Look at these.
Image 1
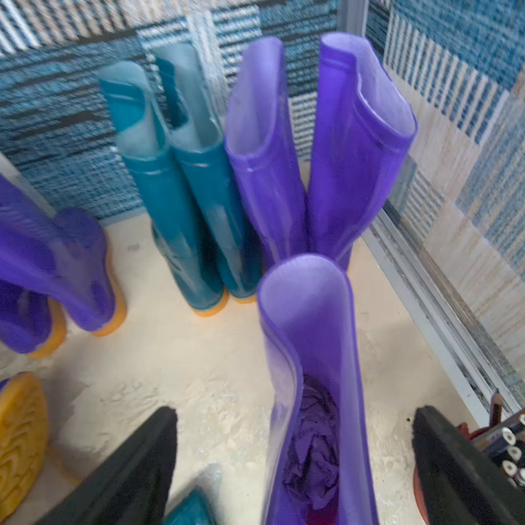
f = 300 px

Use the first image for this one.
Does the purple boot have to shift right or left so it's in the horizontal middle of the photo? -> left
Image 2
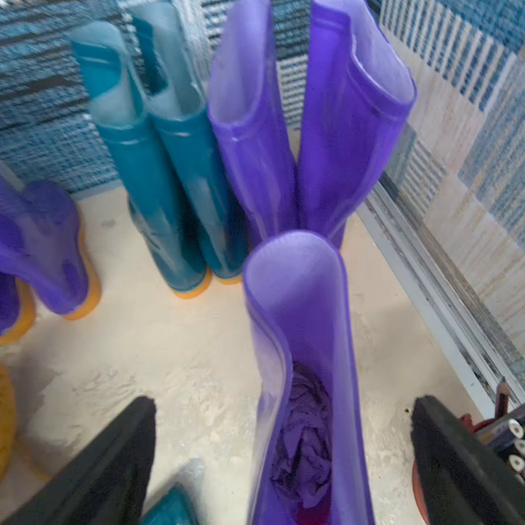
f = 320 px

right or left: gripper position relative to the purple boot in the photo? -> left
